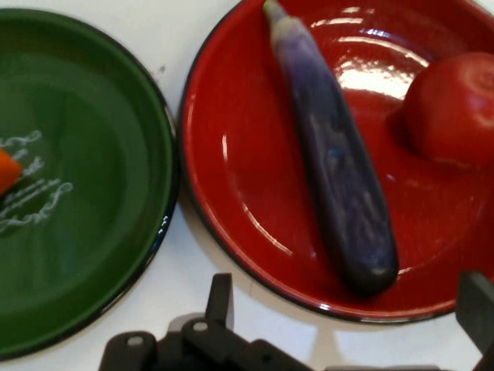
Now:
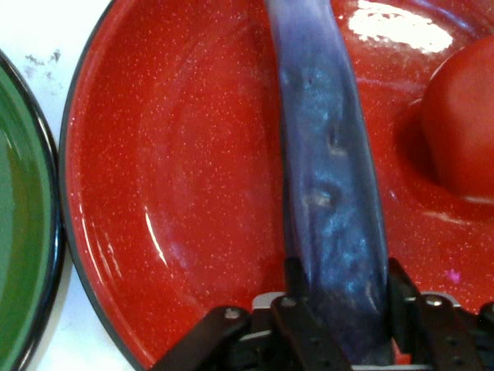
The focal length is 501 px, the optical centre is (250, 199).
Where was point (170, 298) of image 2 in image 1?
[242, 222]
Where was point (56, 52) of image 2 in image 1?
[163, 66]
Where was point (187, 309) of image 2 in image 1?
[253, 230]
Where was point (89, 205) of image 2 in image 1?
[195, 157]
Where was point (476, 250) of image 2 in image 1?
[441, 198]
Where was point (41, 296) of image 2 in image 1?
[165, 212]
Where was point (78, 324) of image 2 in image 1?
[179, 242]
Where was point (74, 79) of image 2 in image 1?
[187, 79]
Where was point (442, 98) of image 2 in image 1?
[417, 95]
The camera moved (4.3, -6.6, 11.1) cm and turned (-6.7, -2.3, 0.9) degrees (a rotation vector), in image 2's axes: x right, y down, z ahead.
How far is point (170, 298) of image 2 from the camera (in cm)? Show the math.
Match in image 1: (242, 222)
Lens distortion: small
Without the rotation = (242, 222) rotated by (6.7, 2.3, -0.9) degrees = (262, 163)
Shift in y = 163 - 298 = -135 px
Pixels from centre = 163 - 199 = -36 px
Depth = (focal length × move down - pixels from centre × move ahead) / shift = (501 × (-6.6) - (-36) × 11.1) / (-135) = (-3306.6 - (-399.6)) / (-135) = -2907 / (-135) = 21.5 cm
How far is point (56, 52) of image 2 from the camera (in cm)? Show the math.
Match in image 1: (163, 66)
Lens distortion: small
Without the rotation = (163, 66) rotated by (6.7, 2.3, -0.9) degrees = (178, 3)
Shift in x = 178 - 56 = 122 px
Pixels from centre = 178 - 250 = -72 px
Depth = (focal length × move right - pixels from centre × move ahead) / shift = (501 × 4.3 - (-72) × 11.1) / 122 = (2154.3 - (-799.2)) / 122 = 2953.5 / 122 = 24.2 cm
